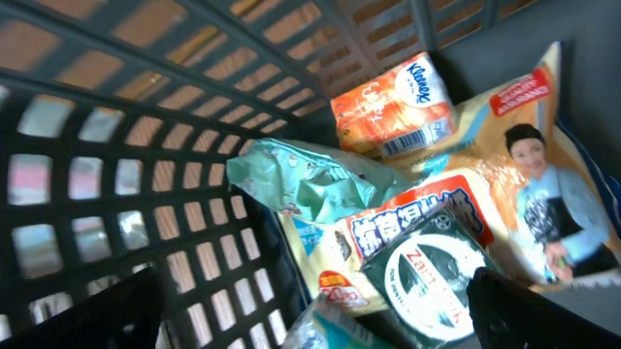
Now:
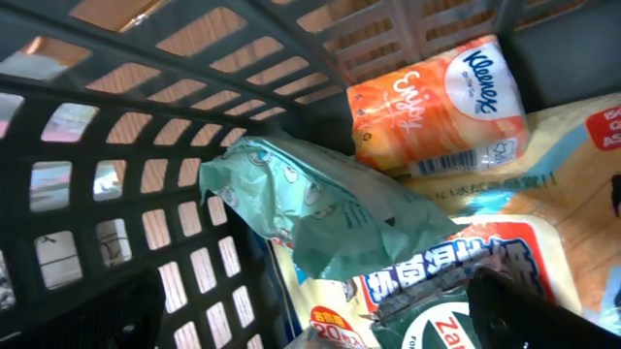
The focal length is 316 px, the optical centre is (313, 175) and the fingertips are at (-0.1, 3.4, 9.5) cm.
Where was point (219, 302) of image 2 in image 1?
[245, 278]
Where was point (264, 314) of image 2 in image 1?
[281, 292]
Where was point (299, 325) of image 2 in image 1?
[310, 296]
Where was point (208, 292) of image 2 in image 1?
[235, 269]
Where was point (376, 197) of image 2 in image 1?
[351, 163]
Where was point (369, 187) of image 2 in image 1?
[347, 158]
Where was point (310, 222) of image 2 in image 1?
[306, 181]
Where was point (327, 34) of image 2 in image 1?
[308, 60]
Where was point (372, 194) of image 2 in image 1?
[348, 162]
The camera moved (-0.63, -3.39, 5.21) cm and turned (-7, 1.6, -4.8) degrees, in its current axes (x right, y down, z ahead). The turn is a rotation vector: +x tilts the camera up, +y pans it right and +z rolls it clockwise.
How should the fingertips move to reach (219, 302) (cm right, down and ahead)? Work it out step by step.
Match in image 1: (245, 278)
Lens distortion: small
Without the rotation = (245, 278) rotated by (7, -1.6, 4.8) degrees = (231, 231)
Disparity in y = 231 − 302 = -71 px
Pixels from centre = 231 − 175 = 56 px
Depth = (focal length × move down − pixels from centre × move ahead) ÷ disparity = (316 × (-3.39) − 56 × 5.21) ÷ (-71) = (-1071.24 − 291.76) ÷ (-71) = -1363 ÷ (-71) = 19.2 cm
Right of the camera = (x − centre x) × depth ÷ focal length = (219 − 313) × 19.2 ÷ 316 = -5.7 cm
Down from the camera = (y − centre y) × depth ÷ focal length = (302 − 175) × 19.2 ÷ 316 = 7.7 cm
From the fingertips = (right, down, depth) − fingertips = (-5.7, 7.7, 19.2) − (-0.1, 3.4, 9.5) = (-5.6, 4.3, 9.7) cm
Would the fingertips close on that exact spot? no
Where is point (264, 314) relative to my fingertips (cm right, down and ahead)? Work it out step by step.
Match in image 1: (281, 292)
Lens distortion: small
Without the rotation = (281, 292) rotated by (7, -1.6, 4.8) degrees = (266, 247)
Disparity in y = 247 − 314 = -67 px
Pixels from centre = 247 − 175 = 72 px
Depth = (focal length × move down − pixels from centre × move ahead) ÷ disparity = (316 × (-3.39) − 72 × 5.21) ÷ (-67) = (-1071.24 − 375.12) ÷ (-67) = -1446.36 ÷ (-67) = 21.6 cm
Right of the camera = (x − centre x) × depth ÷ focal length = (264 − 313) × 21.6 ÷ 316 = -3.3 cm
Down from the camera = (y − centre y) × depth ÷ focal length = (314 − 175) × 21.6 ÷ 316 = 9.5 cm
From the fingertips = (right, down, depth) − fingertips = (-3.3, 9.5, 21.6) − (-0.1, 3.4, 9.5) = (-3.2, 6.1, 12.1) cm
Would the fingertips close on that exact spot? no
